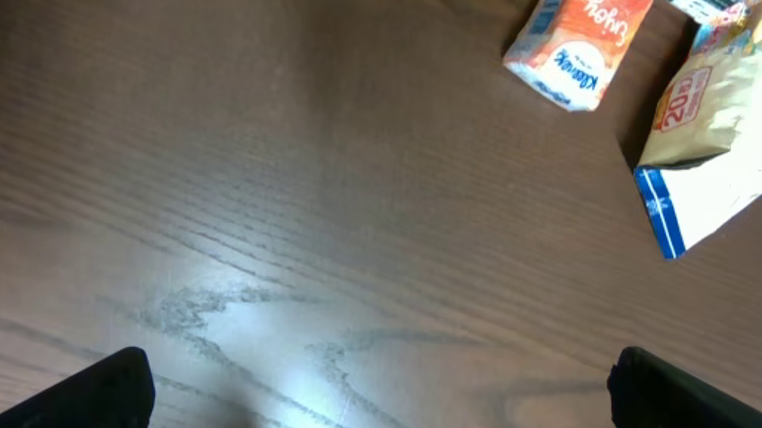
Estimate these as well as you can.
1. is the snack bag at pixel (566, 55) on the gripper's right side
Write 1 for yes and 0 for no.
1
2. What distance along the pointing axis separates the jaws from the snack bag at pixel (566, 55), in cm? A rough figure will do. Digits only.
19
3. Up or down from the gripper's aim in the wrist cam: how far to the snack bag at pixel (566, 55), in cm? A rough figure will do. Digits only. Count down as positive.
-3
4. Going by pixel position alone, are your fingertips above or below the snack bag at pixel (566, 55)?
below
